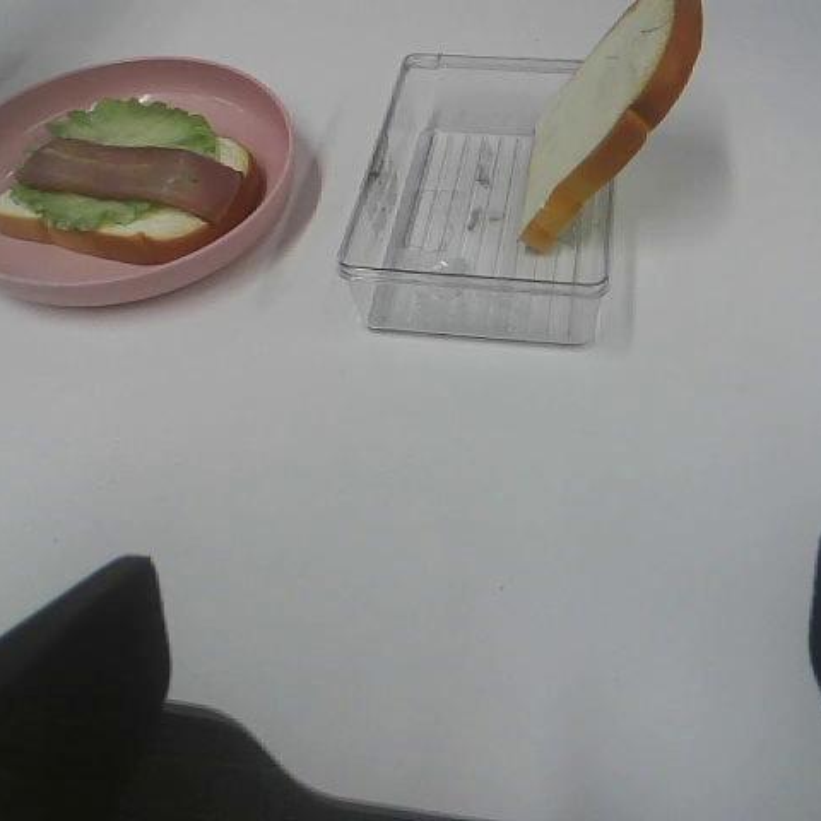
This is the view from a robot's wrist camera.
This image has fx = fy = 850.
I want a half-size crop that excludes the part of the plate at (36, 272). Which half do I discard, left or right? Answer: Left
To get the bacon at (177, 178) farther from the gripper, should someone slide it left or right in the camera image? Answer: Left
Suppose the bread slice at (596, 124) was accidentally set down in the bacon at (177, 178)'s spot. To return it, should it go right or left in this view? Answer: Right
